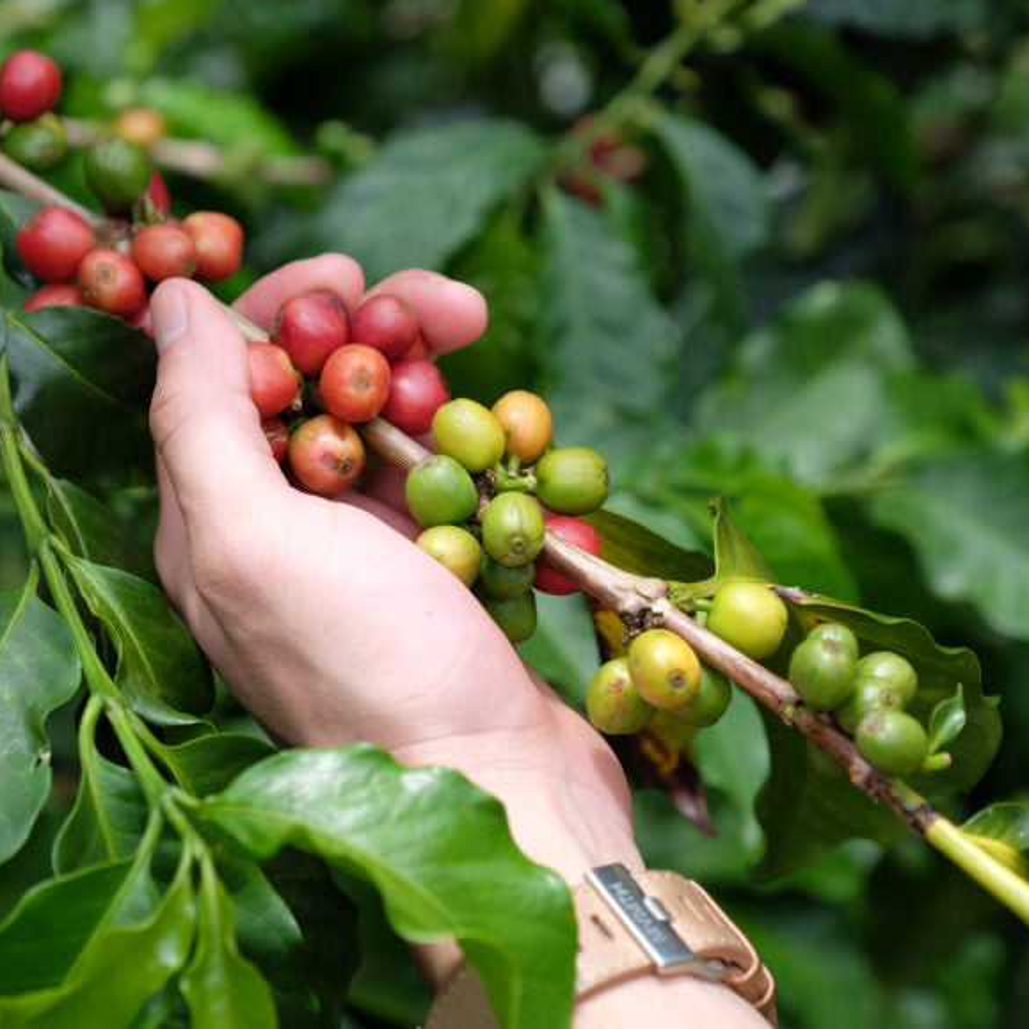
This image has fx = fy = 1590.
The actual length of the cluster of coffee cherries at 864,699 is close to three centimetres.
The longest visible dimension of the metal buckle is three centimetres.
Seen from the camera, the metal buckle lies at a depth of thirty-two centimetres.
